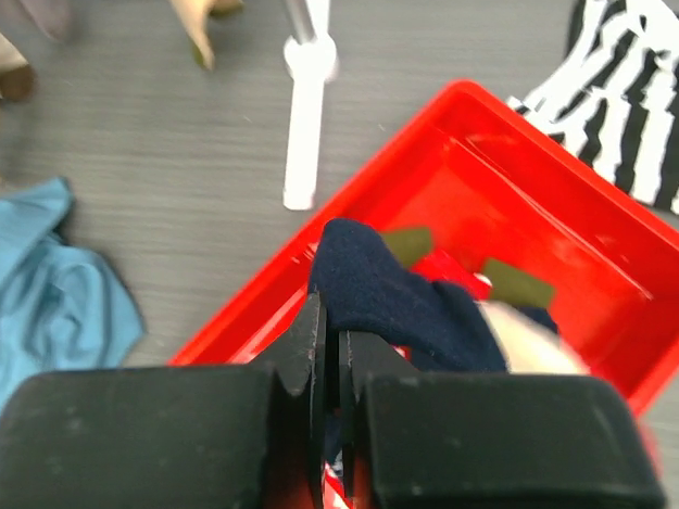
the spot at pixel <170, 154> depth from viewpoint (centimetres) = 49
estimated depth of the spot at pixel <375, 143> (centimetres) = 47
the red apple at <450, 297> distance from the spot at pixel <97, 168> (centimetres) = Can't see any red apple.
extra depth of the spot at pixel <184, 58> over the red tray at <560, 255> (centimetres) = 10
